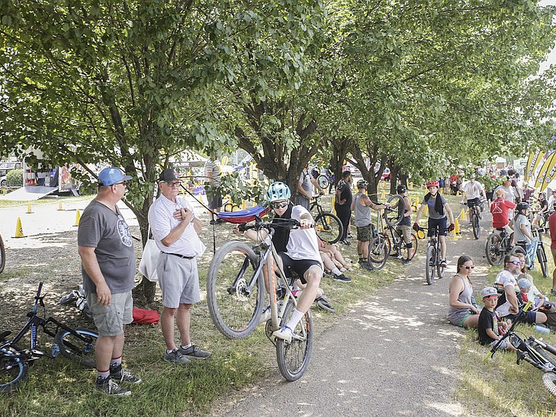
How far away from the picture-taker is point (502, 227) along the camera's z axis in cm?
1214

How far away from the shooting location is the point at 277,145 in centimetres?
1133

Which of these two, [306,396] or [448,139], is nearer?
[306,396]

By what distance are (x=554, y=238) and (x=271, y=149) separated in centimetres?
608

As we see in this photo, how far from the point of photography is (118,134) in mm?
6211

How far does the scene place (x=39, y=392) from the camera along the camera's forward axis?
4.36 m

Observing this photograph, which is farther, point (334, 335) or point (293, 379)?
point (334, 335)

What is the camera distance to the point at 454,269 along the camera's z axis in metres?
11.9

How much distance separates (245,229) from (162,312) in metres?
1.42

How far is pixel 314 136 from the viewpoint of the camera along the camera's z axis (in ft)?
34.8

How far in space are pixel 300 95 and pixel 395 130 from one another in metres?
1.82

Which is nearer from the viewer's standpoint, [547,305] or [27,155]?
[27,155]

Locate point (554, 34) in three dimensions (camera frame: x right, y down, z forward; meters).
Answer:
(6.12, -3.85, 11.06)

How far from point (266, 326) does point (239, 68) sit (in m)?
3.07

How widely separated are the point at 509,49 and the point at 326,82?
14.3ft

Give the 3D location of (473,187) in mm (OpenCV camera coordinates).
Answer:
(6905, -729, 17626)

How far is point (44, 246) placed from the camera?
11382 millimetres

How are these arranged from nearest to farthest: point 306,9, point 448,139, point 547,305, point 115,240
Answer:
point 115,240 < point 306,9 < point 547,305 < point 448,139

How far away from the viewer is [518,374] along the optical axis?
5.76 meters

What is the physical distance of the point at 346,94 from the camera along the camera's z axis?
9.09m

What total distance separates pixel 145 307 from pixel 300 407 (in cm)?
318

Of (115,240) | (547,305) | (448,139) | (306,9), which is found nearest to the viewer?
(115,240)

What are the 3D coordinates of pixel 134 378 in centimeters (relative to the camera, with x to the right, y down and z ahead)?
(-136, 162, 468)
